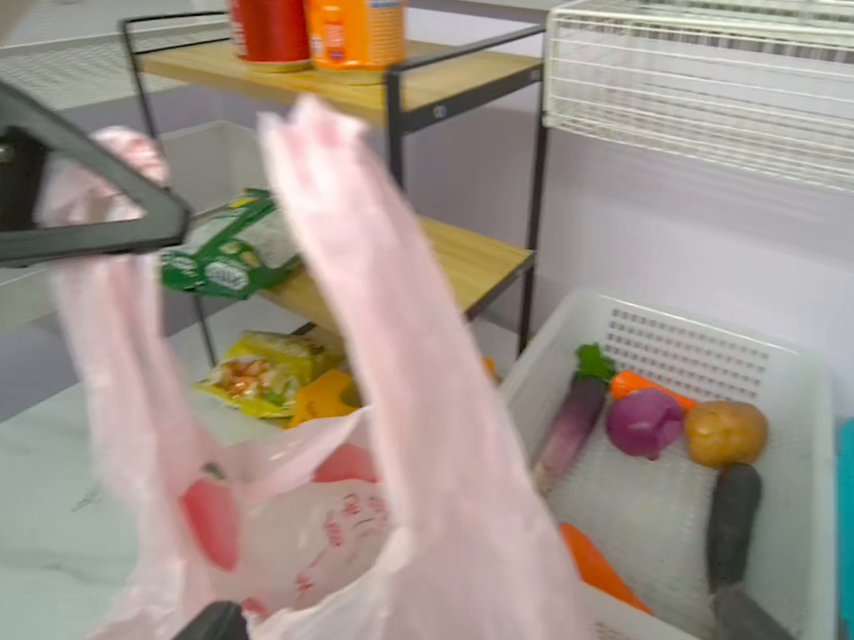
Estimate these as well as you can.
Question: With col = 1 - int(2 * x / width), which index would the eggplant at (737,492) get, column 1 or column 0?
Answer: column 0

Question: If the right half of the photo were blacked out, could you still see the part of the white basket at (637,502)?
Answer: no

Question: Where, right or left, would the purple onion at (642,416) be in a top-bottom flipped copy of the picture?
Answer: right

